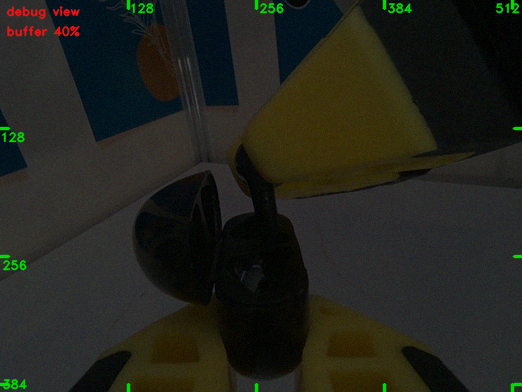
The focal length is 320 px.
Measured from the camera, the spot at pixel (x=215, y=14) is 0.686 metres away.
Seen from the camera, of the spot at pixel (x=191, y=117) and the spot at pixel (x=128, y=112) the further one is the spot at pixel (x=191, y=117).
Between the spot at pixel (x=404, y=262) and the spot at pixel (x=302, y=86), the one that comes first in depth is the spot at pixel (x=302, y=86).
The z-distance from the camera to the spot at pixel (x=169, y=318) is 0.074 metres.
